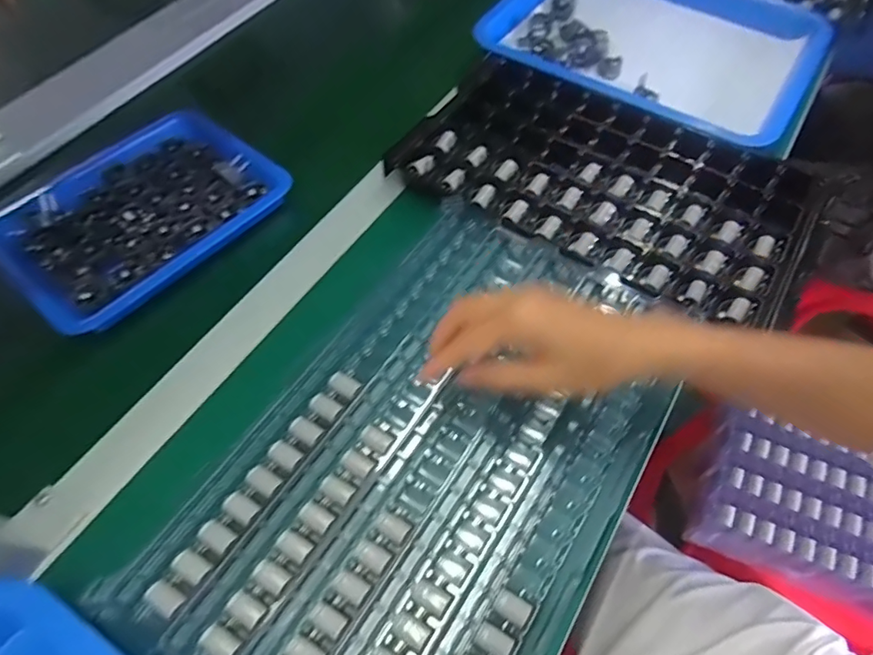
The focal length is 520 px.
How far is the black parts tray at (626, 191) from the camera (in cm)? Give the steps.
Endpoints: (410, 129), (804, 278)
True span ≈ 36.7 cm
Apparent span = sqrt((804 - 410)^2 + (278 - 129)^2) = 421 px
Distance = focal length * true span / apparent span = 520 * 36.7 / 421 = 45.3 cm
